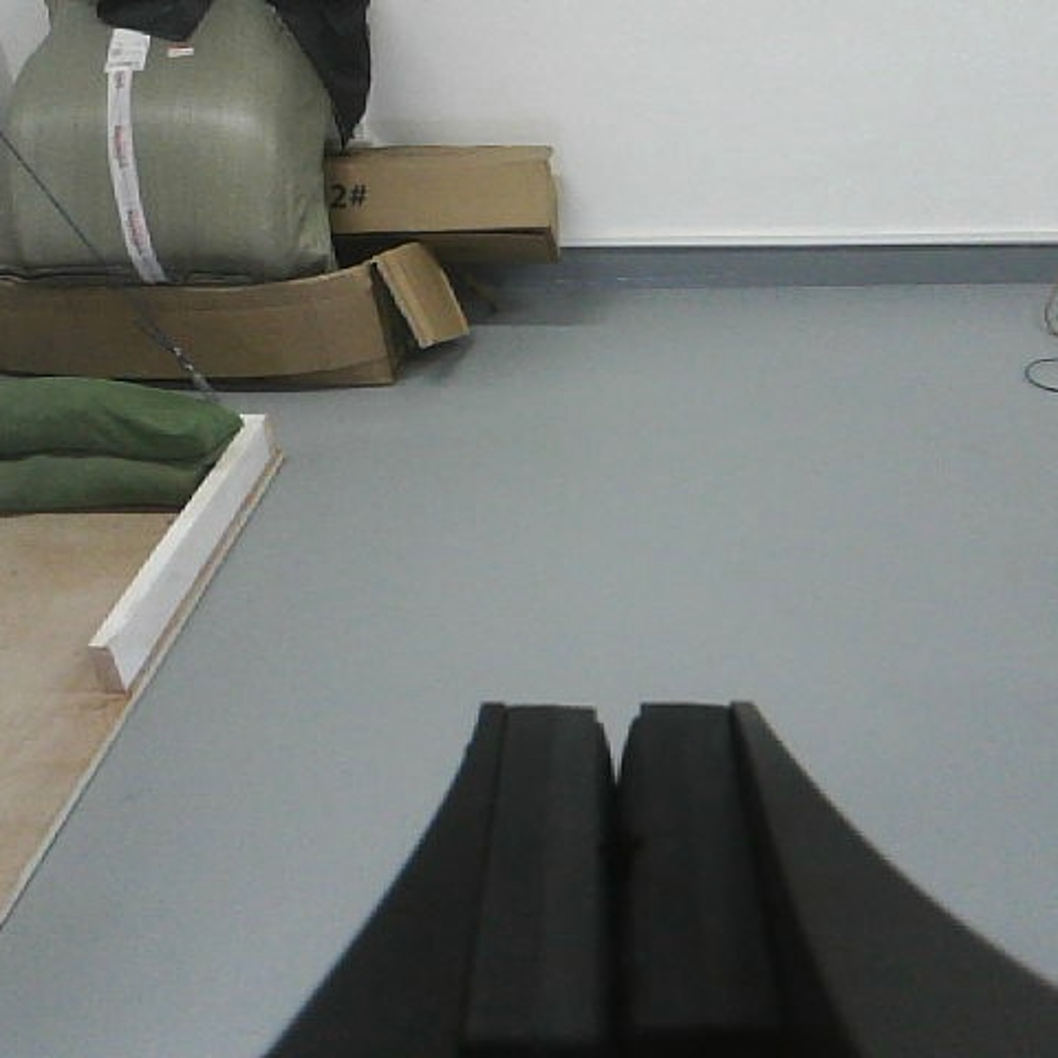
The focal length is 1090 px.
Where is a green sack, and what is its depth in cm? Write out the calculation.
Location: (23, 417)
Edge pixels: (80, 453), (82, 380)
Span in the image = √((82 - 80)² + (453 - 380)²) = 73 px
Real span ≈ 12.4 cm
Distance = focal length × real span / span in the image = 1090 × 12.4 / 73 = 185.2 cm
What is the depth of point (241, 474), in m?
1.865
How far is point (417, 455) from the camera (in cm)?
204.6
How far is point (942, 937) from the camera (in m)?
0.092
